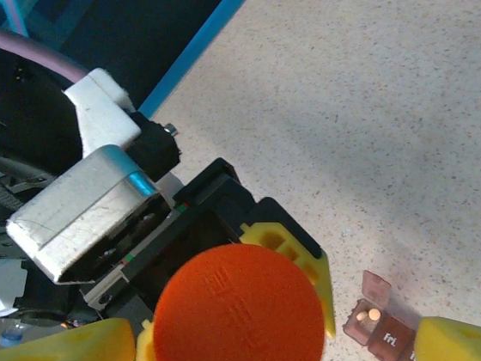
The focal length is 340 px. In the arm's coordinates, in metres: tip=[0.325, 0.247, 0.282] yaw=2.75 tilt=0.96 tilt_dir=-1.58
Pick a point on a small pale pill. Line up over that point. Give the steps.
Small pale pill: at (374, 314)
Going straight down, the gripper lands at: (273, 334)
Gap right in the image ≈ -0.026 m (as if seen from straight overhead; perspective puts the point's pixel right of the landing spot)
Gap up in the image ≈ 0.029 m
Image right, in the arm's axes = (cos(yaw), sin(yaw)) = (cos(2.75), sin(2.75)) = (-0.924, 0.382)
Image up, in the arm's axes = (-sin(yaw), cos(yaw)) = (-0.382, -0.924)
Move = gap right * image right + gap up * image up = -0.026 * (-0.924, 0.382) + 0.029 * (-0.382, -0.924) = (0.013, -0.037) m
Goal = tip + move = (0.325, 0.247) + (0.013, -0.037) = (0.338, 0.210) m
Distance to move = sqrt(0.013^2 + (-0.037)^2) = 0.039 m
Lined up already (within 0.02 m)? 0.039 >= 0.02, so no
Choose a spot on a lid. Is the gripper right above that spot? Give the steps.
Lid: at (376, 288)
Going straight down, the gripper lands at: (273, 334)
Gap right in the image ≈ -0.017 m (as if seen from straight overhead; perspective puts the point's pixel right of the landing spot)
Gap up in the image ≈ 0.049 m
Image right, in the arm's axes = (cos(yaw), sin(yaw)) = (cos(2.75), sin(2.75)) = (-0.924, 0.382)
Image up, in the arm's axes = (-sin(yaw), cos(yaw)) = (-0.382, -0.924)
Move = gap right * image right + gap up * image up = -0.017 * (-0.924, 0.382) + 0.049 * (-0.382, -0.924) = (-0.003, -0.052) m
Goal = tip + move = (0.325, 0.247) + (-0.003, -0.052) = (0.322, 0.195) m
Distance to move = sqrt((-0.003)^2 + (-0.052)^2) = 0.052 m
Lined up (within 0.02 m)? 0.052 >= 0.02, so no
